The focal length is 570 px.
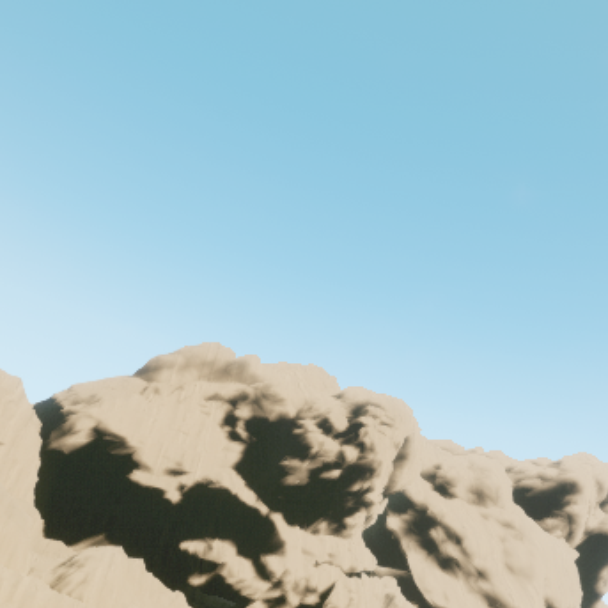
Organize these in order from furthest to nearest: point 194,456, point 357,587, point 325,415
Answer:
point 325,415 > point 194,456 > point 357,587

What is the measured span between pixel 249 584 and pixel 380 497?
1740cm

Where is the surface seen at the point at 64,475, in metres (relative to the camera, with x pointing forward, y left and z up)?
(54.75, 22.89, -17.23)

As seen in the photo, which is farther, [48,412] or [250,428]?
[250,428]

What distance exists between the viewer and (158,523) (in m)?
53.7

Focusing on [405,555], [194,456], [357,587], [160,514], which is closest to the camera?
[357,587]

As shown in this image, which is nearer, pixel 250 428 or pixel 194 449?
pixel 194 449

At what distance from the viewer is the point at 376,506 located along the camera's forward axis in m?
59.3

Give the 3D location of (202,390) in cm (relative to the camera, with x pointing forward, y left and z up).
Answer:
(6753, 1173, -1111)

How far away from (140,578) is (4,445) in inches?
652

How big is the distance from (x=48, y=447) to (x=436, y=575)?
4655 centimetres

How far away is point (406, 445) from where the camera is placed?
224 ft

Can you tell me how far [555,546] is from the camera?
72.3m

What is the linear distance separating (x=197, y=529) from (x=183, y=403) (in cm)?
1561

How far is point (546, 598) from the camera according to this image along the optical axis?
218 feet

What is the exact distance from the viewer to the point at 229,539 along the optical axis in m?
53.2

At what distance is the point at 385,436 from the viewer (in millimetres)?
61621

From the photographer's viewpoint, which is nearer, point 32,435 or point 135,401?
point 32,435

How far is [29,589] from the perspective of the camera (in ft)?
97.0

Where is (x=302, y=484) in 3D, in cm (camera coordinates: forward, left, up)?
(5660, 9, -1925)

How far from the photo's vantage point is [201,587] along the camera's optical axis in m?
49.8

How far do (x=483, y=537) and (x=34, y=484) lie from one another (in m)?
54.0

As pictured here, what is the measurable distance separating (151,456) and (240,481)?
29.7ft
